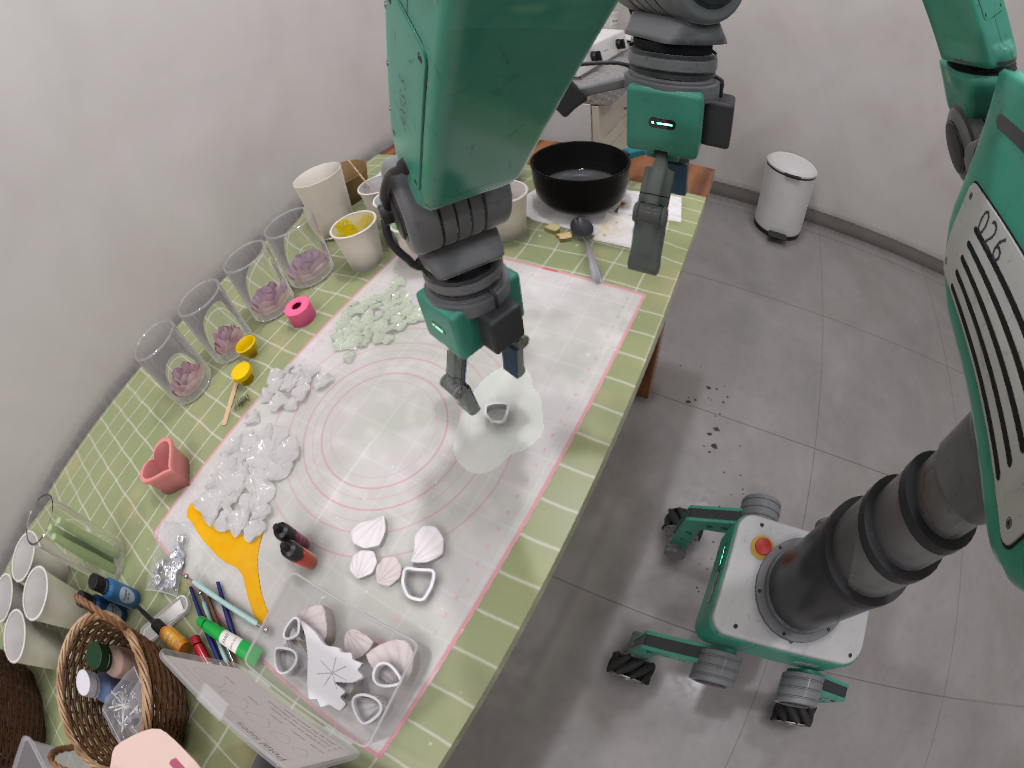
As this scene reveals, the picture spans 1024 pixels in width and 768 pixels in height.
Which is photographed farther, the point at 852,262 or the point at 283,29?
the point at 852,262

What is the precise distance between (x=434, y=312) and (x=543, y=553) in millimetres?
244

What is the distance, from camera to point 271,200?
864 millimetres

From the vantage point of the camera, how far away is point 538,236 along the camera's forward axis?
721mm

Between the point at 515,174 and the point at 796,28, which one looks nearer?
the point at 515,174

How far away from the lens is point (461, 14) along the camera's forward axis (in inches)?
3.44

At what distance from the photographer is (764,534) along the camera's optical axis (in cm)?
70.8

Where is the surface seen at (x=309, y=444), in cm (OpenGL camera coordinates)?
(-25.0, -7.5, -51.9)

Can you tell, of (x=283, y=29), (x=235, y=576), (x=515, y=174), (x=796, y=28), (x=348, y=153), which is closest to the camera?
(x=515, y=174)

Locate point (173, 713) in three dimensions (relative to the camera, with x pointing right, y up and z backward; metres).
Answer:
(-0.347, -0.338, -0.284)

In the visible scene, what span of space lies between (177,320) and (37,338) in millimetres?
312

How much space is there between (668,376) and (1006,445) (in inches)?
50.90

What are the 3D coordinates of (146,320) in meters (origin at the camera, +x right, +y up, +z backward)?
(-0.716, 0.124, -0.682)

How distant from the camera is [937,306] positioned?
148.0 cm

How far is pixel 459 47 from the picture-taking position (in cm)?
10.1

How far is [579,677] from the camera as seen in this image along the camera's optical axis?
0.93 meters

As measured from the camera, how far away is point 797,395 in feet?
4.34

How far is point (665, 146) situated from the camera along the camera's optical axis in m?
0.27

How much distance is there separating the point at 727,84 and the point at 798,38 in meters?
0.43

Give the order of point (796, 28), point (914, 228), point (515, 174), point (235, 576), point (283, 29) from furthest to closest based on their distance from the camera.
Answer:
1. point (914, 228)
2. point (796, 28)
3. point (283, 29)
4. point (235, 576)
5. point (515, 174)

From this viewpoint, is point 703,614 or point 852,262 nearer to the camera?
point 703,614

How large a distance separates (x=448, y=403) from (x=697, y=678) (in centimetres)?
64.6

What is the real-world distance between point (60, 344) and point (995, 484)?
1178mm
